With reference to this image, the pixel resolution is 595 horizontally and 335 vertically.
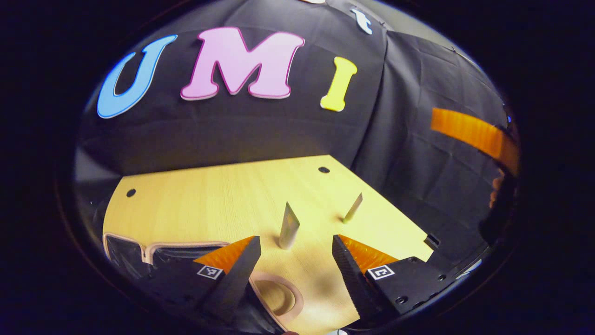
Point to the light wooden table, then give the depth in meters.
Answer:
(209, 200), 0.404 meters

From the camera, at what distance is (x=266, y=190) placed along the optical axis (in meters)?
0.503

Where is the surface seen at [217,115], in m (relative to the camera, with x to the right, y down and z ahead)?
(-0.268, -0.209, 0.418)

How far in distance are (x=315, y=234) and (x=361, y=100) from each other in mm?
722

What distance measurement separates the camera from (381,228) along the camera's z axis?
0.400 meters

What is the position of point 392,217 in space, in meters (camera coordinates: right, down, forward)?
(0.364, 0.204, 0.456)

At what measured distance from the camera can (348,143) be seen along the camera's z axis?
0.793 meters

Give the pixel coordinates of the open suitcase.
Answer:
(122, 239)

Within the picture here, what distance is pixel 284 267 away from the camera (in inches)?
10.54

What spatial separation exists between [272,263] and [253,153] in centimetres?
47.5

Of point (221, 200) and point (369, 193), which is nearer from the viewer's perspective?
point (221, 200)

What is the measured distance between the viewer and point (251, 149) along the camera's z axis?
58.5 cm

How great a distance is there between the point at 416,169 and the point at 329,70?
0.720 m

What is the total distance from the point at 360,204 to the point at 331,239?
0.439 ft

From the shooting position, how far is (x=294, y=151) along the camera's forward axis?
2.239 feet

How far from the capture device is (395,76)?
56.7 cm

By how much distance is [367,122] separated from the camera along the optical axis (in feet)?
2.471

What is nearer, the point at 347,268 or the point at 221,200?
the point at 347,268

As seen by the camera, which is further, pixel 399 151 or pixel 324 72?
pixel 399 151
